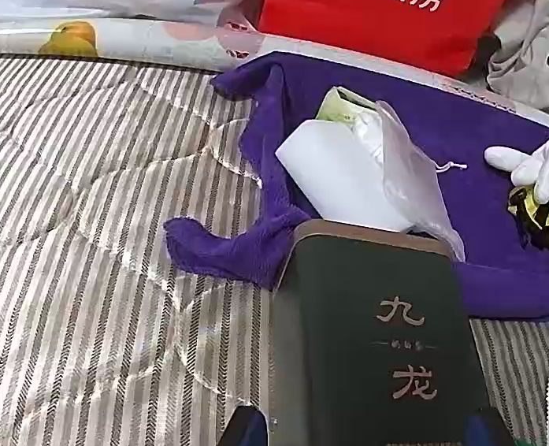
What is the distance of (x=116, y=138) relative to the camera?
0.322m

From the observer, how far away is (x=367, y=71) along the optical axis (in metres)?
0.387

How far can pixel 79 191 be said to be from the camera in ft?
0.936

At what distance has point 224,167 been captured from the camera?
1.063ft

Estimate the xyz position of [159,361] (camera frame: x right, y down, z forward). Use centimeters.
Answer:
(-5.7, 6.4, 22.1)

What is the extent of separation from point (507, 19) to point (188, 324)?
0.463 meters

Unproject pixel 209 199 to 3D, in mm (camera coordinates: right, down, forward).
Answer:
(-40, -15, 301)

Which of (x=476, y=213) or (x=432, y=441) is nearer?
(x=432, y=441)

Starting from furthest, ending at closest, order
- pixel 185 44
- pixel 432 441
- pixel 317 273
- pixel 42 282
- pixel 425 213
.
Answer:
pixel 185 44, pixel 425 213, pixel 42 282, pixel 317 273, pixel 432 441

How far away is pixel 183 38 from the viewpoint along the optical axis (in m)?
0.371

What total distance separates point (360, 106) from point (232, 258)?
0.590 feet

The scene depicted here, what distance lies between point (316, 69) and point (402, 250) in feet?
0.703

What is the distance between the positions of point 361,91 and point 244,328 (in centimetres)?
23.2

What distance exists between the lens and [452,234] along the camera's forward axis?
0.931 ft

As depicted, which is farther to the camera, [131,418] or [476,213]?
[476,213]

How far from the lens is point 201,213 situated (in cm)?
29.1

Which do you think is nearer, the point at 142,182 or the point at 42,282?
the point at 42,282

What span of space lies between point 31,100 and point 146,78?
0.316 ft

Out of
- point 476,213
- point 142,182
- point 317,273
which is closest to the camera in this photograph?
point 317,273

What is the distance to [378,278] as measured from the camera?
0.200 metres

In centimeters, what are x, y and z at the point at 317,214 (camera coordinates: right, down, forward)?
(2.4, -0.5, 26.9)

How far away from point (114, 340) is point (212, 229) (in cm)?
9.0

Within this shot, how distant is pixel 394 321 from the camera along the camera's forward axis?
185 millimetres
